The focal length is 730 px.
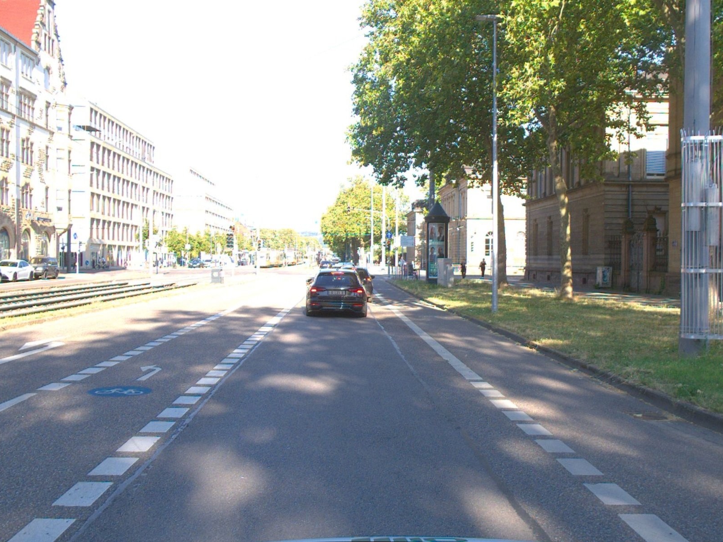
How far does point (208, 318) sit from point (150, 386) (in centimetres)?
1128

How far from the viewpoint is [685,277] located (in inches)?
427

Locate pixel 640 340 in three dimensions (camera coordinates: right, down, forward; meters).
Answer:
(5.18, 1.23, 13.52)

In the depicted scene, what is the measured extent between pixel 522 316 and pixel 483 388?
1028 centimetres

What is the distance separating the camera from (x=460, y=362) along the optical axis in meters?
12.3

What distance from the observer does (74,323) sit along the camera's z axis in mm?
17766

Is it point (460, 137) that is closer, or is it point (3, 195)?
point (460, 137)

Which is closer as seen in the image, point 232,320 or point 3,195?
point 232,320

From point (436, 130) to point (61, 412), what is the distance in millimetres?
26058

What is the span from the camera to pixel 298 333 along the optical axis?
17.0 metres

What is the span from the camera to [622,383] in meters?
9.97

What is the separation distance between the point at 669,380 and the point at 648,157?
31.5m

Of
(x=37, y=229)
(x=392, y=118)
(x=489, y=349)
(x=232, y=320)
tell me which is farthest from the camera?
(x=37, y=229)

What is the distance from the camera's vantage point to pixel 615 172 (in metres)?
38.1

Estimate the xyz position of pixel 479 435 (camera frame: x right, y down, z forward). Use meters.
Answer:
(1.11, 1.48, 6.87)

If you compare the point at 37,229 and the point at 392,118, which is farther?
the point at 37,229

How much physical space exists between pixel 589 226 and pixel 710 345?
97.8 feet

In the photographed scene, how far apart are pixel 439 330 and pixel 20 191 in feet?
174

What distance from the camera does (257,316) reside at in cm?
2178

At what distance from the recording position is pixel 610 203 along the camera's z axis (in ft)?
125

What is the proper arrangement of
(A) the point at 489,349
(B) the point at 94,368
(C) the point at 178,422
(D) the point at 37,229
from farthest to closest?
(D) the point at 37,229 → (A) the point at 489,349 → (B) the point at 94,368 → (C) the point at 178,422

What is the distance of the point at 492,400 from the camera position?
876 cm

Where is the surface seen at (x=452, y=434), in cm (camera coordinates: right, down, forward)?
(86, 147, 689)
